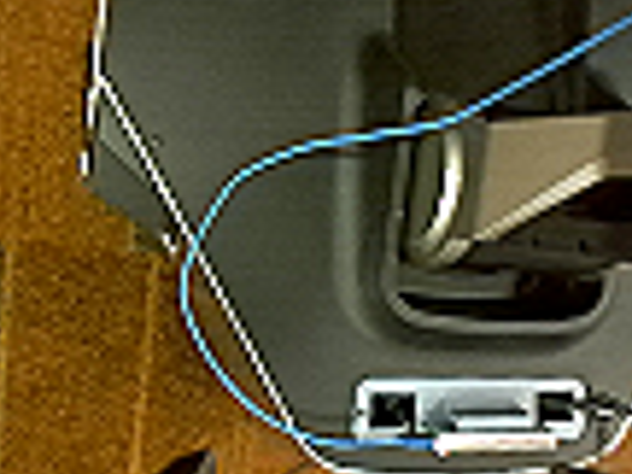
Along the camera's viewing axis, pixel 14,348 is 65.0 cm out.
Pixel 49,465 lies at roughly 67.1 cm from the camera.
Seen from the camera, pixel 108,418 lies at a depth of 68.7 cm.
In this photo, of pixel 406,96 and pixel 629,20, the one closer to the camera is pixel 629,20.
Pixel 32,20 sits 63.0 cm from the camera.
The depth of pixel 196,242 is 38.6 cm.
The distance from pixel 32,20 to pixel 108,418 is 51.3 cm.
